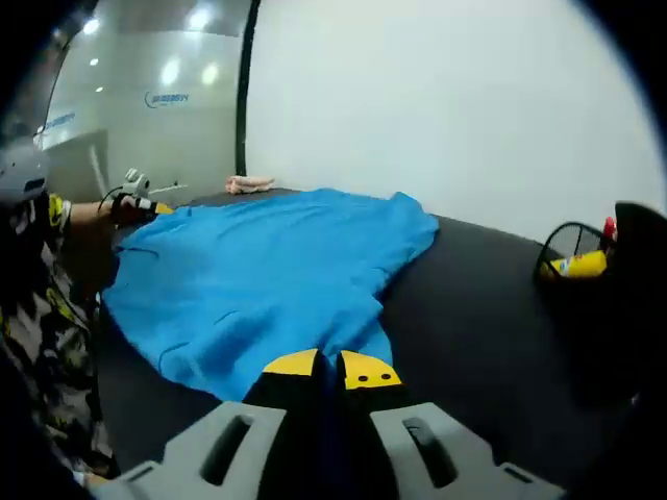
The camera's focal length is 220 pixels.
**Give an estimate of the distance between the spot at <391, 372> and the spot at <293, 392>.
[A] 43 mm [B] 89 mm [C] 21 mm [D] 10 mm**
[A]

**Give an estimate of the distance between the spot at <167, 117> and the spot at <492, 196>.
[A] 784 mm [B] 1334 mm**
[B]

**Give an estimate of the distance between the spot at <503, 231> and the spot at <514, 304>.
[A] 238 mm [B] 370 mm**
[B]

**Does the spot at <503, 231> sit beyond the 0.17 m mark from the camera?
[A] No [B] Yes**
[B]

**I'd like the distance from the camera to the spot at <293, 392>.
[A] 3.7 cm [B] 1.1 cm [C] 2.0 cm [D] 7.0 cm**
[D]

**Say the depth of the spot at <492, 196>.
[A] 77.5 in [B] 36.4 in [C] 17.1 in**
[C]

